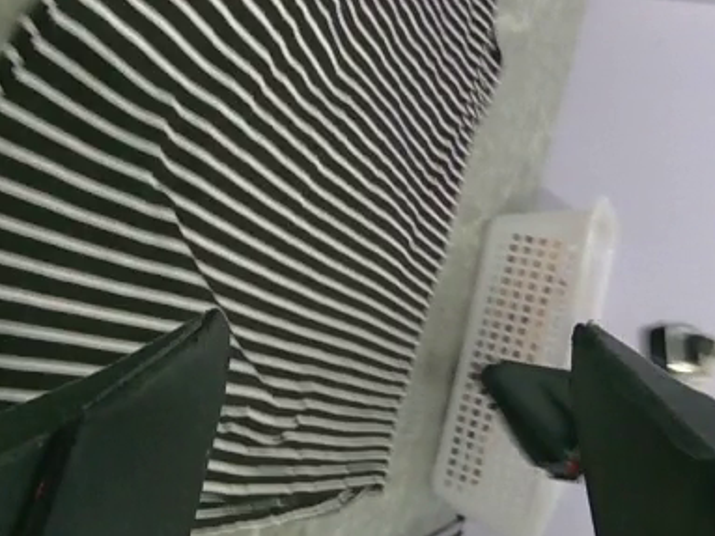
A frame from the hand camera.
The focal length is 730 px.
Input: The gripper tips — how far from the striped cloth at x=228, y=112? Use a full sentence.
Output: From the fingertips, the distance to the striped cloth at x=228, y=112 comes to 0.171 m.
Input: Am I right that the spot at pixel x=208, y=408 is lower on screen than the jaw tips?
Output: Yes.
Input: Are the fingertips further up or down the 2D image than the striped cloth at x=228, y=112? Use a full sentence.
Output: In the 2D image, the fingertips appear further down.
